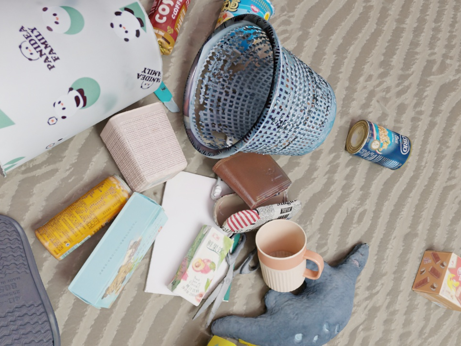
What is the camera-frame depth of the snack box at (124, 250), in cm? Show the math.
Opposite edges: (154, 200), (84, 302)
Real size across the view: about 19.0 cm
Size in the image = sqrt((154 - 84)^2 + (302 - 200)^2) = 124 px
Focal length: about 440 px
Depth = focal length * real size / size in the image = 440 * 19.0 / 124 = 67.4 cm
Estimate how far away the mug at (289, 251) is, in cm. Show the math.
Opposite edges: (269, 221), (300, 286)
Real size across the view: about 12.3 cm
Size in the image = sqrt((300 - 269)^2 + (286 - 221)^2) = 72 px
Depth = focal length * real size / size in the image = 440 * 12.3 / 72 = 75.2 cm
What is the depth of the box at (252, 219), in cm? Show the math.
Opposite edges: (214, 206), (295, 214)
Real size across the view: about 14.2 cm
Size in the image = sqrt((295 - 214)^2 + (214 - 206)^2) = 81 px
Depth = focal length * real size / size in the image = 440 * 14.2 / 81 = 77.1 cm
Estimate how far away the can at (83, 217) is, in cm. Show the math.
Opposite edges: (45, 247), (126, 183)
Real size across the view: about 15.9 cm
Size in the image = sqrt((126 - 45)^2 + (247 - 183)^2) = 103 px
Depth = focal length * real size / size in the image = 440 * 15.9 / 103 = 67.9 cm
